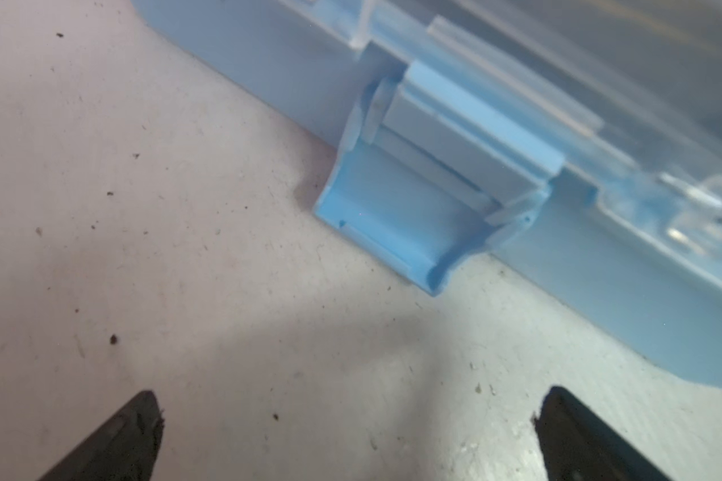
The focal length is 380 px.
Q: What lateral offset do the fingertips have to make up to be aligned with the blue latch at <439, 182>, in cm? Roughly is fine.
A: 2 to the right
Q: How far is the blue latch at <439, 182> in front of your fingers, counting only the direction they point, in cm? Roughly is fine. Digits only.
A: 2
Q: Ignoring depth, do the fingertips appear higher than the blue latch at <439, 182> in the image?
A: no
